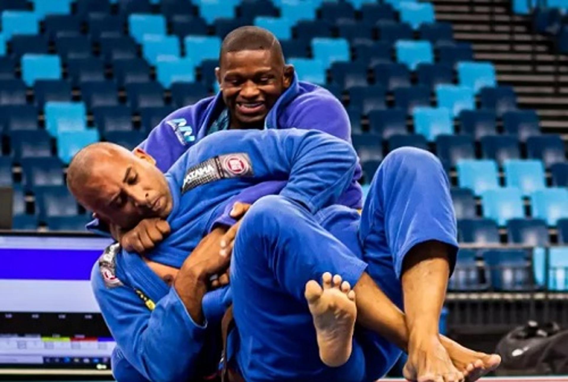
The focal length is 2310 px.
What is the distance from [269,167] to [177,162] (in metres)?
0.36

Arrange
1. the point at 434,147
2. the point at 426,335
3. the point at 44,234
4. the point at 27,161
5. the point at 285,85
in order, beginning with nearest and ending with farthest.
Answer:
1. the point at 426,335
2. the point at 285,85
3. the point at 44,234
4. the point at 27,161
5. the point at 434,147

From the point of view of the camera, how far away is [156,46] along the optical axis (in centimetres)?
1840

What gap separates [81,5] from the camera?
1907 cm

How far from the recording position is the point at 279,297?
504cm

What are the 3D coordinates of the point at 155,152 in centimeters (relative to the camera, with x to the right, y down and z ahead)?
(-35, -11, 636)

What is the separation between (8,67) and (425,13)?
5.42 metres

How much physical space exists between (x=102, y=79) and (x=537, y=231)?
3.55m

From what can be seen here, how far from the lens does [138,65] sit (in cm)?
1758

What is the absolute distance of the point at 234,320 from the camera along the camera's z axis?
520 centimetres

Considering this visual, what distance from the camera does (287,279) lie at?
486 centimetres

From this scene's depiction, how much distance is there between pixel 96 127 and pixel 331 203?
1088cm

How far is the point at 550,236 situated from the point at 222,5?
4.79 m

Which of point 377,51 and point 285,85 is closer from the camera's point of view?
point 285,85

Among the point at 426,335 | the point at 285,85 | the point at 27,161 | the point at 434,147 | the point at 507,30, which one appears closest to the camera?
the point at 426,335

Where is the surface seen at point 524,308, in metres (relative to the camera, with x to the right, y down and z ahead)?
(1.36, 0.66, 13.09)

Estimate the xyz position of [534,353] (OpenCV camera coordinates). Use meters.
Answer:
(1.07, 0.70, 9.87)

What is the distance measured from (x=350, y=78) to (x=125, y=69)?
199 centimetres

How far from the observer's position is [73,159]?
521cm

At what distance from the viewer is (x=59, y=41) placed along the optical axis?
700 inches

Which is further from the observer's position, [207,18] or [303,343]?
[207,18]

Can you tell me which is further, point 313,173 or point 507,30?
point 507,30

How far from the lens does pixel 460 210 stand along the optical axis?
15873 millimetres
